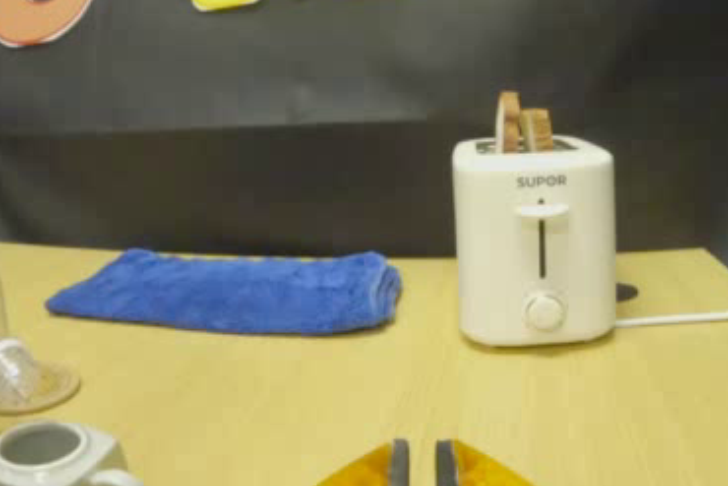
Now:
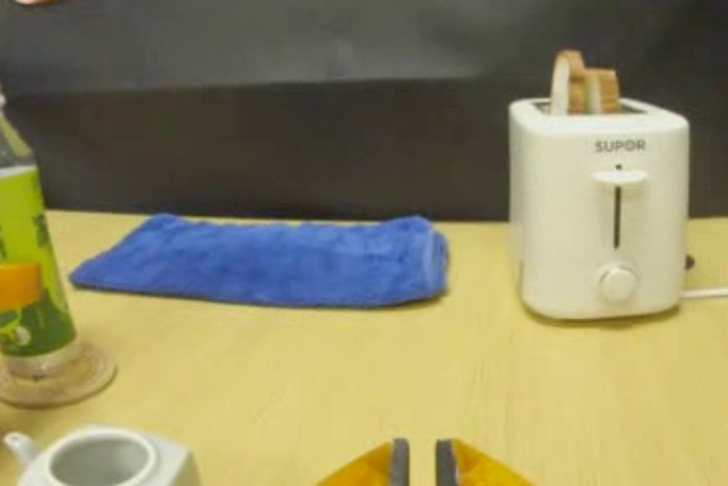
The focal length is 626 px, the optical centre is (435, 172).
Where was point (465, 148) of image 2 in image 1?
[419, 188]
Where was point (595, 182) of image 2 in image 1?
[518, 215]
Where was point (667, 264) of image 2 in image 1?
[596, 293]
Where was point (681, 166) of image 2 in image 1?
[607, 199]
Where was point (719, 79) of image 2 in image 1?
[663, 114]
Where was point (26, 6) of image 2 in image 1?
[12, 50]
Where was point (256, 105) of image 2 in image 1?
[224, 146]
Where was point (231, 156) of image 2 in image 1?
[201, 195]
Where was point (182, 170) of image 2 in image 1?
[156, 207]
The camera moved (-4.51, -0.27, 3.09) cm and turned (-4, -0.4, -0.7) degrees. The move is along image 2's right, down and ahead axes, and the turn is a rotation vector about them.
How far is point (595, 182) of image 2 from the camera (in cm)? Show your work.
Same point in image 1: (518, 215)
Lens distortion: small
With the camera's turn undone = (518, 215) rotated by (4, 0.4, 0.7) degrees = (522, 172)
Parallax in x = 522 - 595 = -73 px
Pixels from centre = 522 - 435 = 87 px
Depth = (focal length × move right - pixels from centre × move ahead) / parallax = (626 × (-4.51) - 87 × 3.09) / (-73) = (-2823.26 - 268.83) / (-73) = -3092.09 / (-73) = 42.4 cm
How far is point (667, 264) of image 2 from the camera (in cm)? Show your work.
Same point in image 1: (596, 293)
Lens distortion: too large to triangulate
Depth by eye ≈ 43.3 cm
